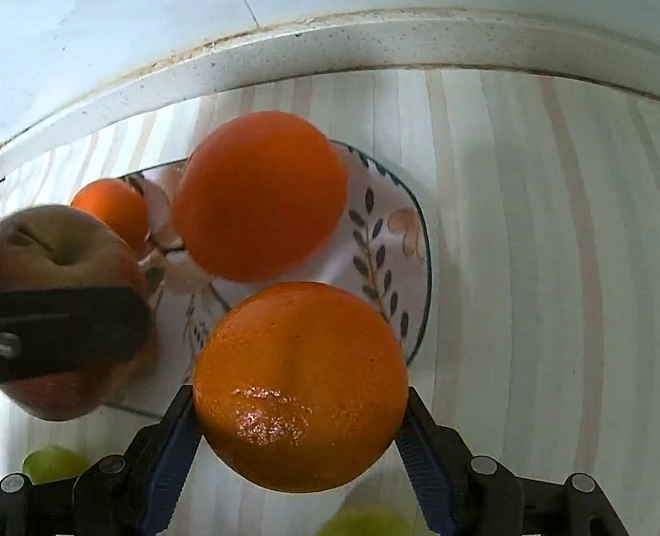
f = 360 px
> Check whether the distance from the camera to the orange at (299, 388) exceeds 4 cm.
yes
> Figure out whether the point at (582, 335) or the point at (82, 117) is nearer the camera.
the point at (582, 335)
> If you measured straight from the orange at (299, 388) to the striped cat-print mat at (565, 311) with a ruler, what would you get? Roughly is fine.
16 cm
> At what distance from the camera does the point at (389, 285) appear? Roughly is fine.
17 cm
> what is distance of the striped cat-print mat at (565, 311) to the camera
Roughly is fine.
16 cm
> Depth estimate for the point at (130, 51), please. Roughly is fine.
23 cm
